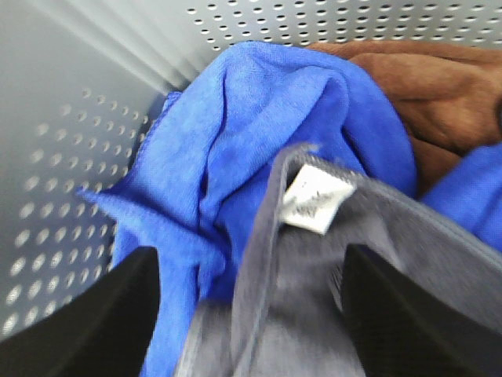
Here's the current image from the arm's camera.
Prompt: Which side should I shove the brown cloth at pixel 423,87 from, right or left, so it slides out of the frame across the closer side edge?
Response: left

Prompt: To drag the brown cloth at pixel 423,87 toward the centre of the photo, which way should it be pulled, left or right?
Response: left

Prompt: If the left and right halves of the photo were swapped, would the part of the grey plastic basket at pixel 70,118 end up in the left half?
Response: no

